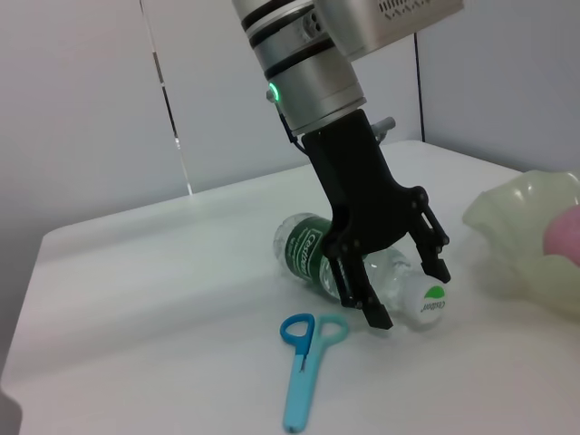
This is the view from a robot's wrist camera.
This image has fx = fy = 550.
So how far away from us is the bottle located at <307, 251> in this picture? Answer in mm. Number only.
Answer:
466
Tell me if the surface at <149, 311> is beyond 200 mm from the camera.
Answer:
Yes
camera to the surface at <6, 43> distance pls
Answer in mm. Number only.
Answer:
713
